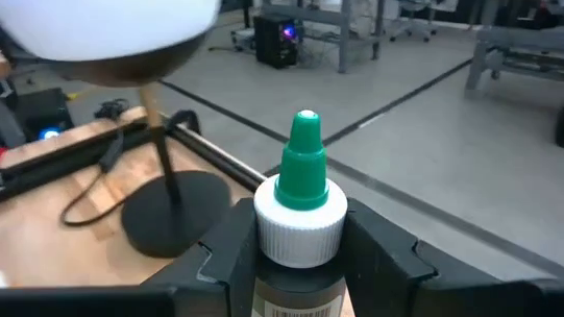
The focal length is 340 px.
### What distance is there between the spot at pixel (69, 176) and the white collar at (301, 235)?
About 2.0 feet.

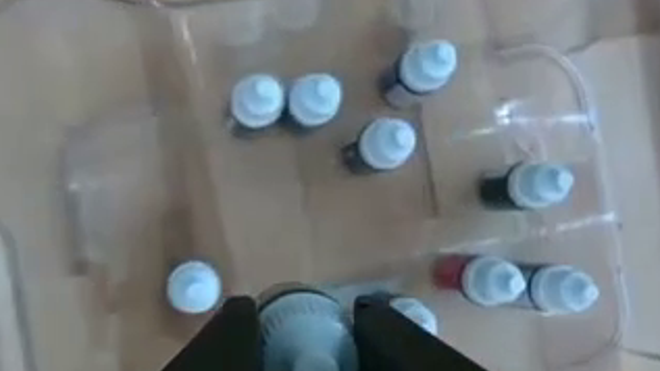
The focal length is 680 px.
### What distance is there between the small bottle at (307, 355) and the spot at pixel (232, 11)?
About 0.7 feet.

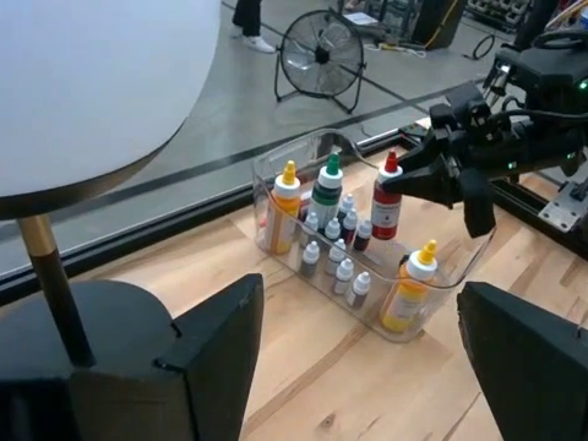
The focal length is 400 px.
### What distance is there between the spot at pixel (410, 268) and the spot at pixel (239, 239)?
About 0.7 feet.

